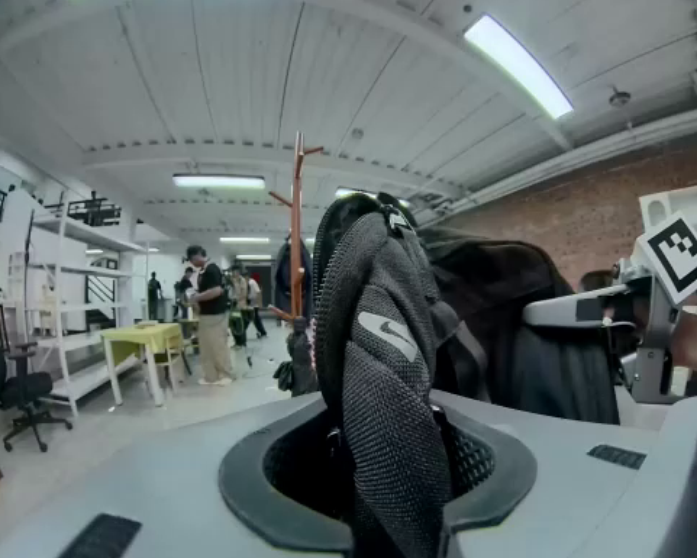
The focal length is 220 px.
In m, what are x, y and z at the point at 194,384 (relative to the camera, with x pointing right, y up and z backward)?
(-1.978, -1.327, -2.354)

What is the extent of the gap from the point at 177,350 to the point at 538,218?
5138 mm

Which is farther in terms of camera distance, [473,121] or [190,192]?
[190,192]

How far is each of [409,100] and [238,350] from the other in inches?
182.13

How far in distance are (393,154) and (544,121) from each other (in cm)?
185.6

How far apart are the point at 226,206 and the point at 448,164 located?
4278 millimetres

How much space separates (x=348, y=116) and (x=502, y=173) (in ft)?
8.731

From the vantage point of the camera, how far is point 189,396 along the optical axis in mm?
2062

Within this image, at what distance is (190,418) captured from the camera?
1664 mm

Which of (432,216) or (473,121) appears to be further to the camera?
(432,216)

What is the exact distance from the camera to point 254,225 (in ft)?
17.934

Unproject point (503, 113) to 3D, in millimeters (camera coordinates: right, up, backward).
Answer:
(1627, 1811, -1702)

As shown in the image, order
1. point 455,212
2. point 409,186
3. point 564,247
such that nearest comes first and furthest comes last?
point 564,247 < point 409,186 < point 455,212

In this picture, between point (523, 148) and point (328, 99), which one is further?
point (523, 148)

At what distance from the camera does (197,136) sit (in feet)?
6.903

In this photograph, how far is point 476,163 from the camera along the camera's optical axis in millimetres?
2734

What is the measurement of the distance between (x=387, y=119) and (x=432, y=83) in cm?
63.8

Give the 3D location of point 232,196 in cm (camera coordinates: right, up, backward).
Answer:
(-223.2, 157.9, -385.8)

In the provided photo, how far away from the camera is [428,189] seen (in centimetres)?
331.2

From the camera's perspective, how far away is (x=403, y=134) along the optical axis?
2290mm

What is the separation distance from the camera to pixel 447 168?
2994 mm

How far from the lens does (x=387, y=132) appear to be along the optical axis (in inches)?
90.00

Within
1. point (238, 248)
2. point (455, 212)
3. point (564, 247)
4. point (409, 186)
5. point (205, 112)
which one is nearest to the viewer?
point (205, 112)
